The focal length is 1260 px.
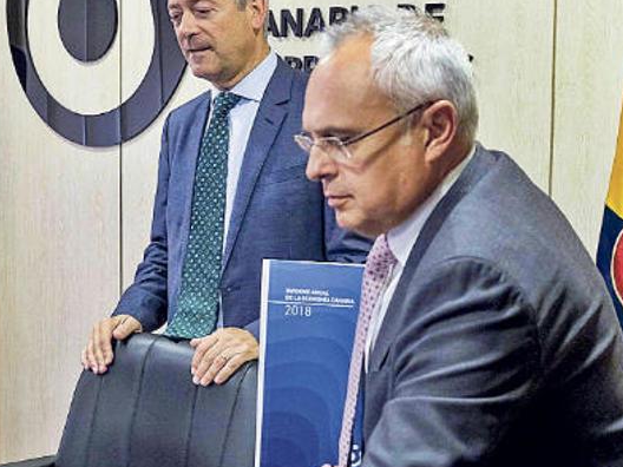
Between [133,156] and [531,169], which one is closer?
[531,169]

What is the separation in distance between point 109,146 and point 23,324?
29.0 inches

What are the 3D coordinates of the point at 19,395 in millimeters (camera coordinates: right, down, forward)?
(-1007, 559, 4319)

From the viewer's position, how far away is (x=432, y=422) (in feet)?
4.68

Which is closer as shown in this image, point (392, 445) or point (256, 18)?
point (392, 445)

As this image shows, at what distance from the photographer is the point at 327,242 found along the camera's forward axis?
2.76 m

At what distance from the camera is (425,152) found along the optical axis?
159cm

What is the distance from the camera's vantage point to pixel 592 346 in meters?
1.52

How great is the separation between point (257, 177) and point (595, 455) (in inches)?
55.3

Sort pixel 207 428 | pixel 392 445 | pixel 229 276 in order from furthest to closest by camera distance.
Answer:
pixel 229 276 → pixel 207 428 → pixel 392 445

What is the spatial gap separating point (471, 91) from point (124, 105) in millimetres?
2477

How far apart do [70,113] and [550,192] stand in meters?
1.66

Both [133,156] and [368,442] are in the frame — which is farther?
[133,156]

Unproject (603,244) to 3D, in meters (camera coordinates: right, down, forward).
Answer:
(0.68, 0.03, 2.96)

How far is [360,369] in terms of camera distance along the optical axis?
1.74 metres

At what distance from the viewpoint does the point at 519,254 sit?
148 cm

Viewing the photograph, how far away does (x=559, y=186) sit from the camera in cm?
319

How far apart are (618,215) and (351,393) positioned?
135 centimetres

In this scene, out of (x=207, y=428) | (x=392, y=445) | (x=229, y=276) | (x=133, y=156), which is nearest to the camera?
(x=392, y=445)

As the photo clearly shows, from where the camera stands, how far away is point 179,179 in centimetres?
295

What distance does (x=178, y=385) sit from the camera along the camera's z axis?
2.48m

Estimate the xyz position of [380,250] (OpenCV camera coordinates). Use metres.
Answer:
(0.09, 0.02, 1.74)

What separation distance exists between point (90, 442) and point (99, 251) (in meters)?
1.55
